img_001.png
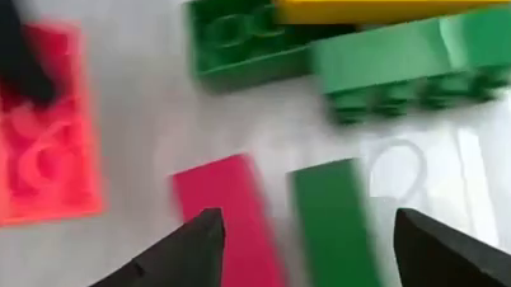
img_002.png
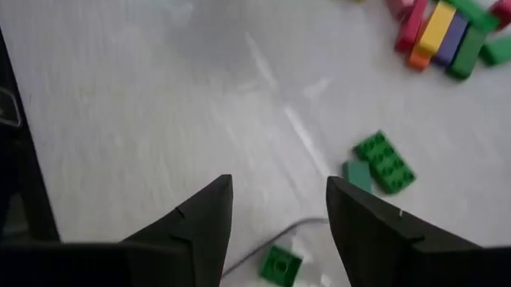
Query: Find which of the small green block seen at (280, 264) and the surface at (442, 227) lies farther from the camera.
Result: The surface at (442, 227)
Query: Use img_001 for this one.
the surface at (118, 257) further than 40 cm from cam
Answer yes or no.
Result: No
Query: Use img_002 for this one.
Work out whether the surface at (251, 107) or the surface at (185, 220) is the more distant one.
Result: The surface at (251, 107)
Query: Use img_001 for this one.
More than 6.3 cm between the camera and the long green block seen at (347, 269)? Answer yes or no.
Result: Yes
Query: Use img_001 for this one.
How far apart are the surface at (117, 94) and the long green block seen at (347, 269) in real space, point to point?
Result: 12.6 cm
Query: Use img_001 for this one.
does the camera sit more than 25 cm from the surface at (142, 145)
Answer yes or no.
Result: No
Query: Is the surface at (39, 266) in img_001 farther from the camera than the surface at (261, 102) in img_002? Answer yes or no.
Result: No
